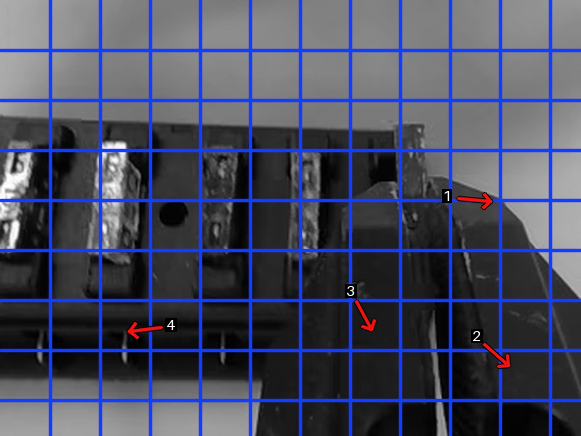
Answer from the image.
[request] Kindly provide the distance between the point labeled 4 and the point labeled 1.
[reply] 8 centimeters
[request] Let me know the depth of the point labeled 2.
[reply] 6 centimeters
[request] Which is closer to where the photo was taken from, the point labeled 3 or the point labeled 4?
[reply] the point labeled 3
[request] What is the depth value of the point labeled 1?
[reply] 8 centimeters
